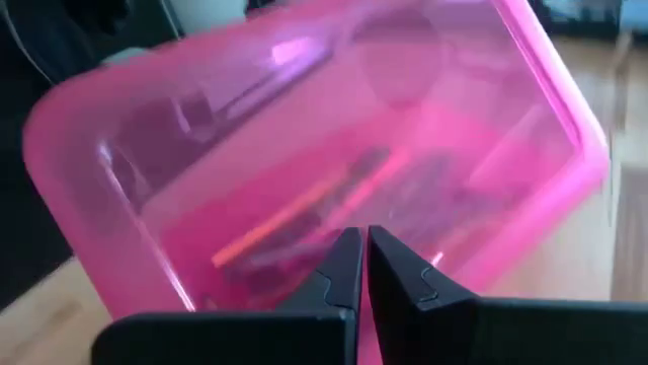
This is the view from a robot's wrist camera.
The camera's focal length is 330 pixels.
Q: What depth does the camera see the point at (616, 276) at? Say it as you would aloud.
A: seventeen centimetres
Q: I'd like the distance from the camera to the point at (325, 318). Say it as you would aloud.
A: three centimetres
Q: How distant is the point at (613, 172) from the point at (587, 221)? Say it as you would aloud.
A: five centimetres
Q: The point at (613, 172) — depth? Say it as you would aloud.
A: twenty-two centimetres
Q: Along the viewing direction, how far away is the point at (587, 221)? Say it as you would aloud.
A: twenty centimetres
Q: From the camera, how far is the point at (45, 261)? Say it as you would aloud.
A: twenty-five centimetres
Q: Let me know the depth of the point at (29, 221). Say it as you would aloud.
A: twenty-eight centimetres
